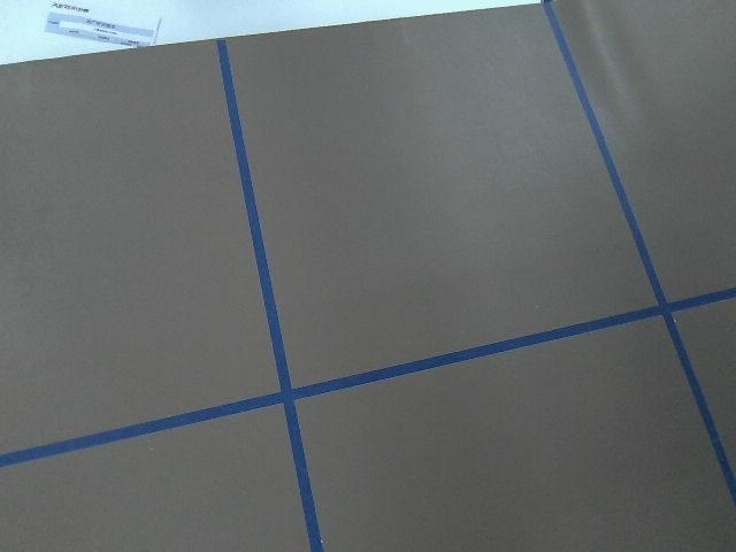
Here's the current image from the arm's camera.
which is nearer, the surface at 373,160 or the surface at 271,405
surface at 271,405
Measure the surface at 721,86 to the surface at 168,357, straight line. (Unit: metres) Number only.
0.719
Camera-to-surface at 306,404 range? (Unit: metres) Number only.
0.503
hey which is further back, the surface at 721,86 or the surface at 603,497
surface at 721,86
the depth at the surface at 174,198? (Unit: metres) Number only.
0.545
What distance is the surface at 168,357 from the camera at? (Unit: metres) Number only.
0.501
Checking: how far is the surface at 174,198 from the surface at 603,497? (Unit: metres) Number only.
0.513
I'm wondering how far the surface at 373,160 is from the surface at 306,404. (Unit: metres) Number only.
0.267
